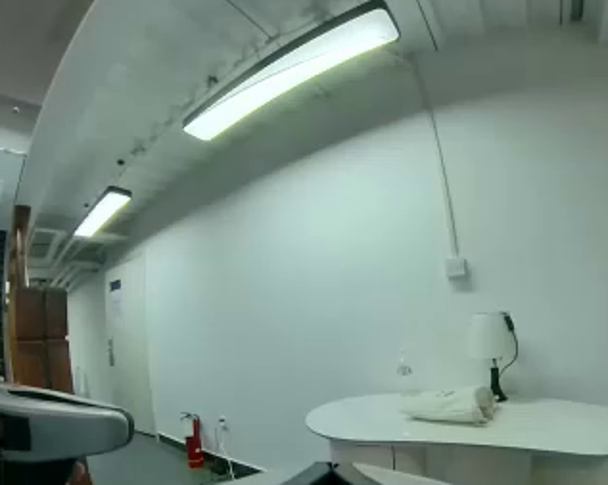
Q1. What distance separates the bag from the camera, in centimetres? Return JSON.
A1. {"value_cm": 75}

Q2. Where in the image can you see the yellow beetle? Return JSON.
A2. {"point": null}

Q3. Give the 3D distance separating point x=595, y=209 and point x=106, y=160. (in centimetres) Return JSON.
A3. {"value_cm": 331}

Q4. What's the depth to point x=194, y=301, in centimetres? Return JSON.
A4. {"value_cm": 239}

